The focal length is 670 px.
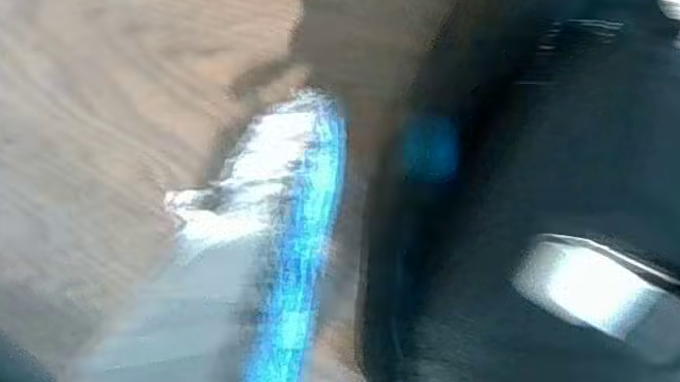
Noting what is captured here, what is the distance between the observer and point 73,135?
0.42 metres

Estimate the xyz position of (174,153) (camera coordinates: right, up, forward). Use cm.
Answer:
(-9.2, 2.2, 41.1)

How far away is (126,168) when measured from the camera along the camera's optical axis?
0.42 metres

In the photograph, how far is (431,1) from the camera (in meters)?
0.33

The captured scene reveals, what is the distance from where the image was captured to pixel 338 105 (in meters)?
0.37

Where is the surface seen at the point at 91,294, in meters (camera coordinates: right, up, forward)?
(-0.160, -0.068, 0.486)

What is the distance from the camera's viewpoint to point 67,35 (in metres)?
0.39

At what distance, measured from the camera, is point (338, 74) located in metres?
0.36

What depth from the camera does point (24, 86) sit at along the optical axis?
41.0 cm

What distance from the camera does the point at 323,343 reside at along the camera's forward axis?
18.45 inches

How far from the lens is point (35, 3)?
38.2 centimetres
